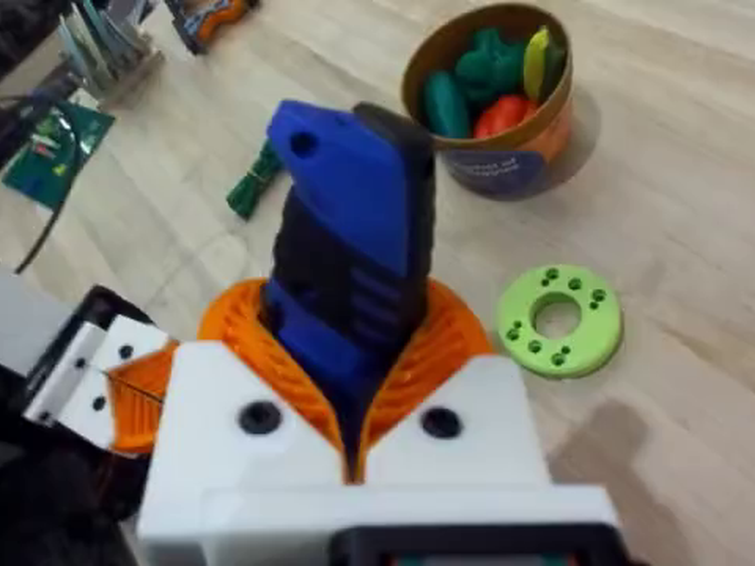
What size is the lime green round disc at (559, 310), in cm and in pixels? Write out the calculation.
Real size ≈ 8.9 cm
Edge pixels: (559, 264), (559, 378)
Size in the image = 378 - 264 = 114 px
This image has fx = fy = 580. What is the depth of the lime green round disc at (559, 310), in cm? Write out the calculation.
Distance from the camera = focal length * real size / size in the image = 580 * 8.9 / 114 = 45.3 cm
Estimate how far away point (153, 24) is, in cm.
90.6
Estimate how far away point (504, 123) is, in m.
0.478
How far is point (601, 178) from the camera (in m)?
0.488
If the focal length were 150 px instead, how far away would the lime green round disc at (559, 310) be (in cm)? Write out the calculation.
Distance from the camera = focal length * real size / size in the image = 150 * 8.9 / 114 = 11.7 cm
